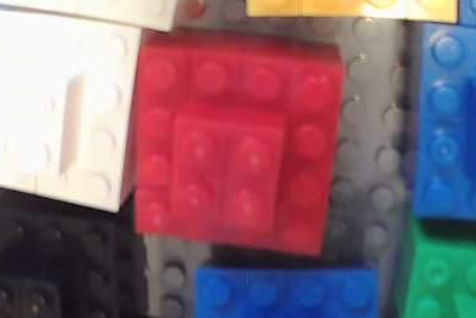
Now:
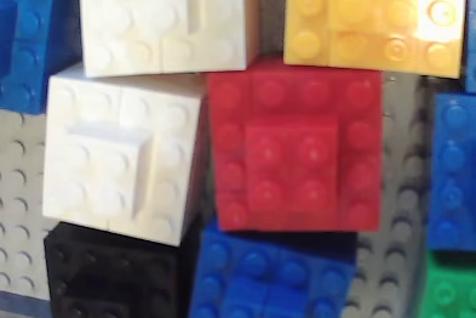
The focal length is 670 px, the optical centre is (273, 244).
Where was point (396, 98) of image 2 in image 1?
[374, 38]
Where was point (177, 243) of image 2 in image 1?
[115, 208]
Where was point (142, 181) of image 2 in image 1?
[71, 131]
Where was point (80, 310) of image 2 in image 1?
[5, 290]
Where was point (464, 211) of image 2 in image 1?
[459, 168]
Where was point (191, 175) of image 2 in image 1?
[131, 127]
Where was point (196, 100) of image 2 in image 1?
[137, 34]
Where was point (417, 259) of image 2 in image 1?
[400, 234]
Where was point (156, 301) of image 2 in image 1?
[91, 280]
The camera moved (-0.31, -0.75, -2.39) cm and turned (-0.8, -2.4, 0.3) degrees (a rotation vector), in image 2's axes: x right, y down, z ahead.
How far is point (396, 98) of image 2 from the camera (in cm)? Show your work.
Match in image 1: (374, 38)
Lens distortion: too large to triangulate
Estimated depth ≈ 13.8 cm
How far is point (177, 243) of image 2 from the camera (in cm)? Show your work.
Match in image 1: (115, 208)
Lens distortion: too large to triangulate
Estimated depth ≈ 14.0 cm
